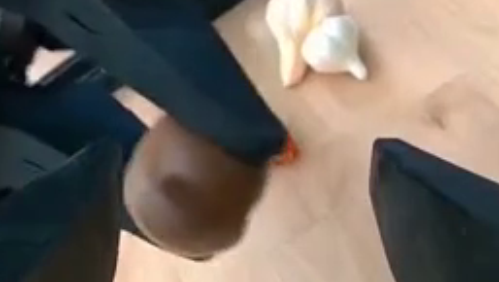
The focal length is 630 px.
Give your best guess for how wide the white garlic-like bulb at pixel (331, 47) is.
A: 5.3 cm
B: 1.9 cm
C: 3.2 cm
C
